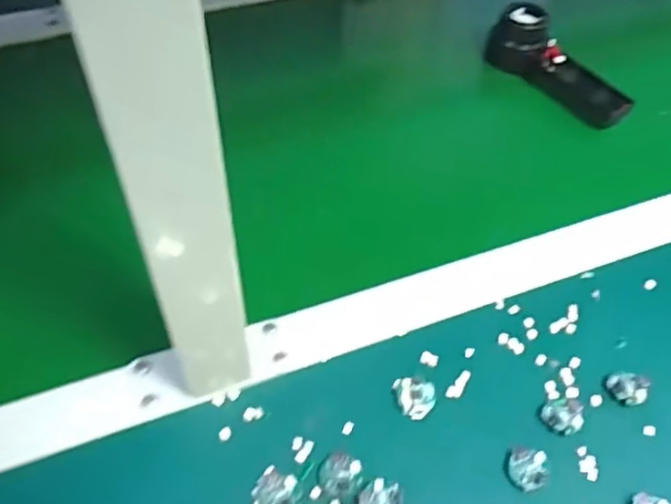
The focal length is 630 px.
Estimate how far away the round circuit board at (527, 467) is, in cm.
37.6
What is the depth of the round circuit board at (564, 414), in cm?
39.9
